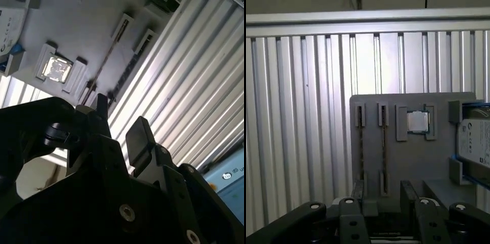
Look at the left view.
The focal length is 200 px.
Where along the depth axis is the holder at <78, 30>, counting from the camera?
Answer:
Approx. 27.4cm.
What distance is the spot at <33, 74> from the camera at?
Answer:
Approx. 29.2cm.
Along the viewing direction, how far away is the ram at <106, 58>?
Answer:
Approx. 29.2cm.
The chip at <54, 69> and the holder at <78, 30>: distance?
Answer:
Approx. 6.3cm.
